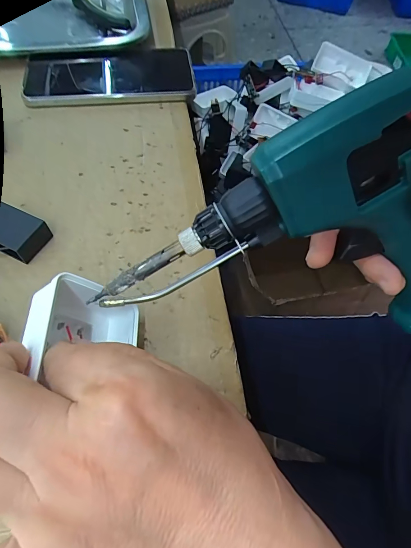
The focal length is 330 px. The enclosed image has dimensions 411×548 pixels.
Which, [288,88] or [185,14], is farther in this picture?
[185,14]

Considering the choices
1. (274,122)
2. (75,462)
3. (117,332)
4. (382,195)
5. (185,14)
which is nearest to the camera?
(75,462)

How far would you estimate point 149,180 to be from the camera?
278mm

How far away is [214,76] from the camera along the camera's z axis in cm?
105.3

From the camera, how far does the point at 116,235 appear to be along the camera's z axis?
0.25m

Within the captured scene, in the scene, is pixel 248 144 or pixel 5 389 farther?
pixel 248 144

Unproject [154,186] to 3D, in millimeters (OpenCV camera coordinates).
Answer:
(-42, -72, 275)

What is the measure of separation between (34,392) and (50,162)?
0.744 ft

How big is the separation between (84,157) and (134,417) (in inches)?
9.76

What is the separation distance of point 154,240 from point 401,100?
16.8 cm

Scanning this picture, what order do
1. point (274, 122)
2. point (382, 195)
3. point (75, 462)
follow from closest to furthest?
1. point (75, 462)
2. point (382, 195)
3. point (274, 122)

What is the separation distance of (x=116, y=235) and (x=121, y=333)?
0.08m

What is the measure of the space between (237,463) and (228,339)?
95mm

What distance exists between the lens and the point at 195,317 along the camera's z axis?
21.6 cm

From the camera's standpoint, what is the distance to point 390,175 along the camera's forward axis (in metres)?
0.15

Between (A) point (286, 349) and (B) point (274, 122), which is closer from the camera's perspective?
(A) point (286, 349)

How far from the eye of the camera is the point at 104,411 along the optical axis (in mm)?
104

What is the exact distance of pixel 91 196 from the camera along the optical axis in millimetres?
265

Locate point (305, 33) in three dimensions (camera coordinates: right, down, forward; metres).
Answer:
(0.674, -1.624, 2.260)

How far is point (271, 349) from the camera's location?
40.5 cm

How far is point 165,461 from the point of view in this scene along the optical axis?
10.7 centimetres

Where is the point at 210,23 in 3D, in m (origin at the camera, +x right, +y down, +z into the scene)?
(0.016, -0.873, 1.165)
